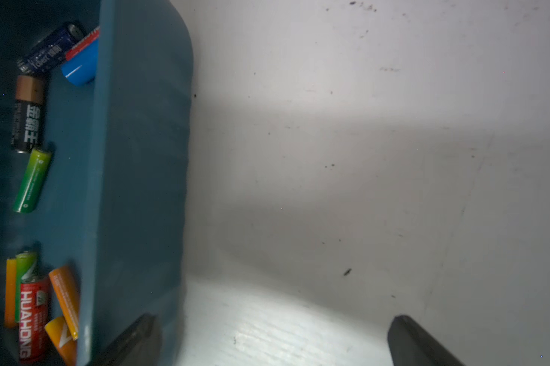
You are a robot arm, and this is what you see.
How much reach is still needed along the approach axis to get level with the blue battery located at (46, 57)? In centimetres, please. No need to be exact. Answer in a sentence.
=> Counting only the direction the gripper points, the blue battery located at (46, 57) is ahead of the jaw tips by 12 centimetres.
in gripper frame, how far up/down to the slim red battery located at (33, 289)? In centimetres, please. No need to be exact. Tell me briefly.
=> Go 4 centimetres down.
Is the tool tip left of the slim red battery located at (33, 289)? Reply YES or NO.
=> NO
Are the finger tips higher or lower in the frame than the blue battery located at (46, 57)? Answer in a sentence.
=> The finger tips are lower in the frame.
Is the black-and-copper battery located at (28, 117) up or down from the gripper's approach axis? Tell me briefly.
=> It's up.
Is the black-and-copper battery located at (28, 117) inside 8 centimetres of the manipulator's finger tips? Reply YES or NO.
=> NO
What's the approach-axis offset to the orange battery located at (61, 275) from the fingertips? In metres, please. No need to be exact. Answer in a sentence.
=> Ignoring sideways offset, the orange battery located at (61, 275) is ahead of the fingertips along the gripper's pointing direction by 0.06 metres.
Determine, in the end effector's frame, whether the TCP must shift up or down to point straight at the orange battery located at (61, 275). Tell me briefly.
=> Move down.
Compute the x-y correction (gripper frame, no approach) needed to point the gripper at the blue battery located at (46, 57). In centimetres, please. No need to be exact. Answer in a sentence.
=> Move the gripper 15 centimetres to the left and 8 centimetres up.
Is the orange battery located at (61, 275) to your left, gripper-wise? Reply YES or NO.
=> YES
